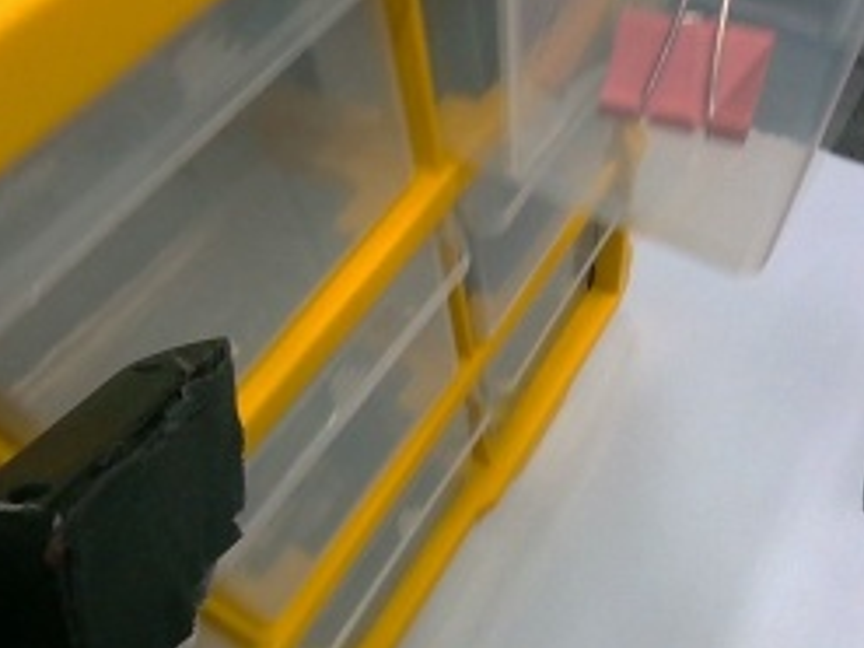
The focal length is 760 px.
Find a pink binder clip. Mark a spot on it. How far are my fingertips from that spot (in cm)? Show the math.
Where the fingertips would meet: at (550, 408), depth ≈ 11.4 cm
Pink binder clip: at (690, 61), depth ≈ 14.7 cm
Forward = object depth − fingertip depth = 14.7 − 11.4 = 3.3 cm
Right of the fingertips ≈ 3.0 cm
Down from the fingertips ≈ -6.5 cm
Straight-line distance = √(forward² + right² + down²) = √(3.3² + 3.0² + (-6.5)²) = 7.9 cm
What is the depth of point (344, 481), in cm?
24.1
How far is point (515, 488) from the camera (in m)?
0.388
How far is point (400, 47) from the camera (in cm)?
17.5
